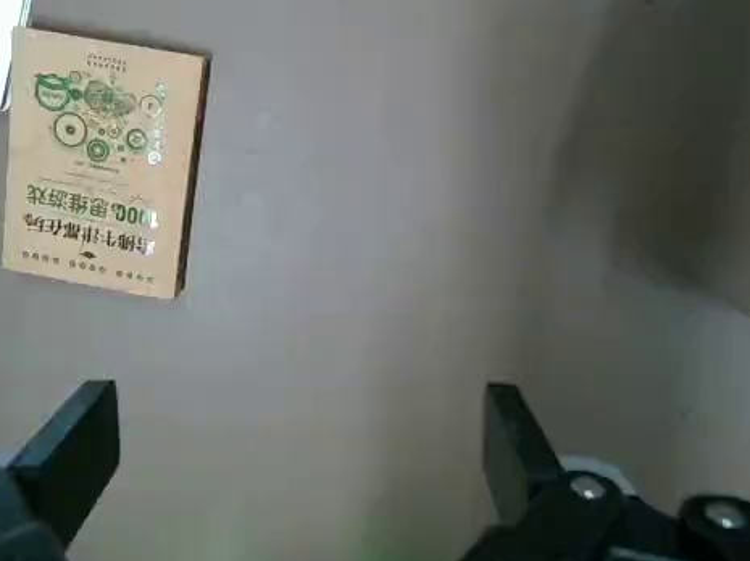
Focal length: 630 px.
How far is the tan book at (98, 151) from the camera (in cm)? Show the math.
Physical size ≈ 22.8 cm
Edge pixels: (84, 282), (111, 42)
Size in pixels = √((111 − 84)² + (282 − 42)²) = 242 px
Distance = focal length × physical size ÷ size in pixels = 630 × 22.8 ÷ 242 = 59.4 cm
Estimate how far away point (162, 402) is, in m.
0.634
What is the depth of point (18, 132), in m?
0.571
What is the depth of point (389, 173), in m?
0.572
